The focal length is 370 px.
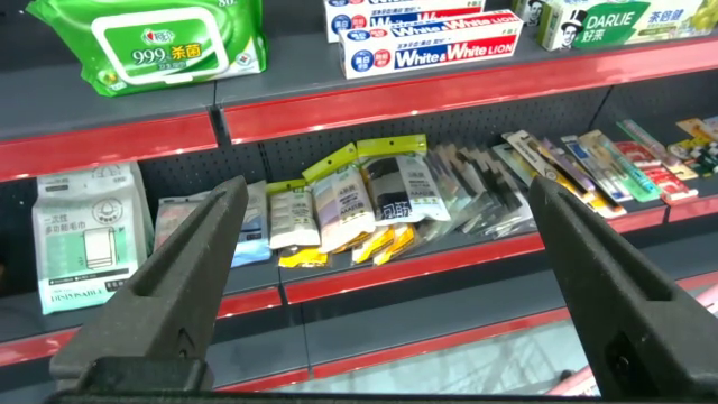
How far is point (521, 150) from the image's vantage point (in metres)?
0.875

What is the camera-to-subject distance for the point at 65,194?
70.0 cm

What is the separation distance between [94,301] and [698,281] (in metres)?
1.653

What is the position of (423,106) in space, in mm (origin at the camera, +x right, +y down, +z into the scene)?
(79, -111, 431)

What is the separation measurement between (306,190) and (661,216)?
807 mm

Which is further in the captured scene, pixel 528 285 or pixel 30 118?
pixel 528 285

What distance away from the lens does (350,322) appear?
1.037 meters

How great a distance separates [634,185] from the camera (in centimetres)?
84.1

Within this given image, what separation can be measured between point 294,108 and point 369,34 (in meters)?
0.115

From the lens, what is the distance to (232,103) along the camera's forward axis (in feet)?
1.320

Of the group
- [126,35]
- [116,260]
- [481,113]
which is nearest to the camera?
[126,35]

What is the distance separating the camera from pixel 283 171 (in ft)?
2.785

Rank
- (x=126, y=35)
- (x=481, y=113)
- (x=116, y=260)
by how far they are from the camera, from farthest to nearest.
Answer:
(x=481, y=113)
(x=116, y=260)
(x=126, y=35)

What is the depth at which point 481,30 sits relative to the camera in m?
0.413

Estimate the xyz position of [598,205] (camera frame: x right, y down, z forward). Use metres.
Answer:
(0.521, 0.009, 0.790)

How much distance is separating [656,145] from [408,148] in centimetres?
68.1

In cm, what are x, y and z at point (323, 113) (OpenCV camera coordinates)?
(-3.6, -9.9, 41.7)

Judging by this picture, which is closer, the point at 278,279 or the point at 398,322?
the point at 278,279

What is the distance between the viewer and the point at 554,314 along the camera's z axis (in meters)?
1.005

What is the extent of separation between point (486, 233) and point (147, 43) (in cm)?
63.9

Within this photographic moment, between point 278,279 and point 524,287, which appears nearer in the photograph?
point 278,279

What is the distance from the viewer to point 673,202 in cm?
83.7

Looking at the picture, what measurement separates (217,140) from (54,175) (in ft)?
1.683
